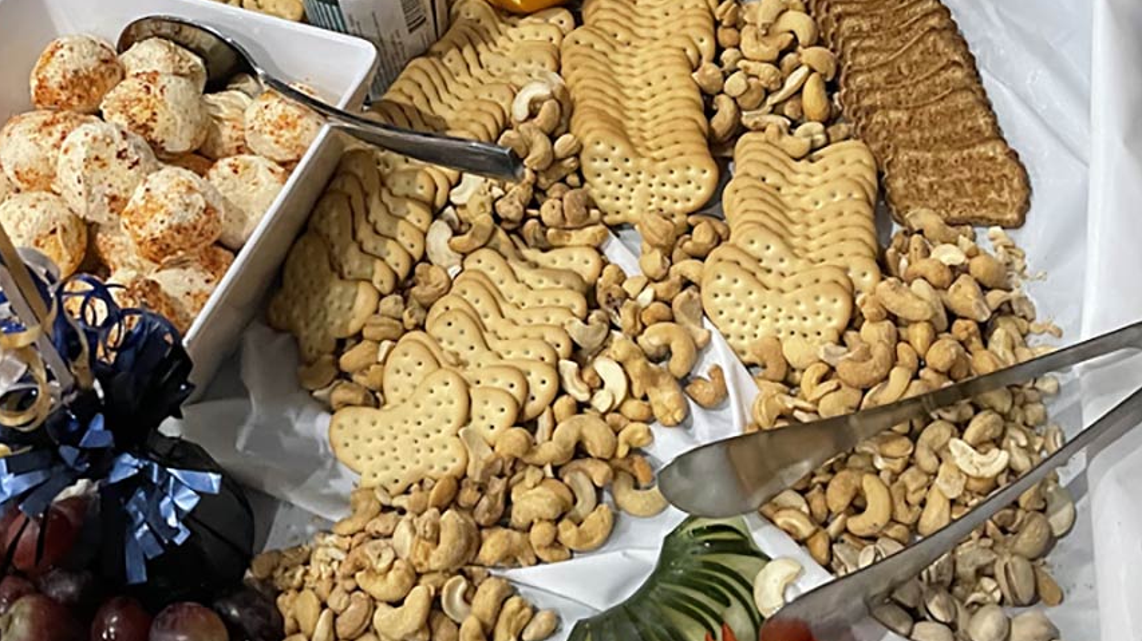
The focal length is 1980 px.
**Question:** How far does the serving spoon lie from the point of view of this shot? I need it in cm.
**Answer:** 81.1 centimeters

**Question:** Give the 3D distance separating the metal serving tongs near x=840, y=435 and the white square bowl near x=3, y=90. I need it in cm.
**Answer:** 38.3 centimeters

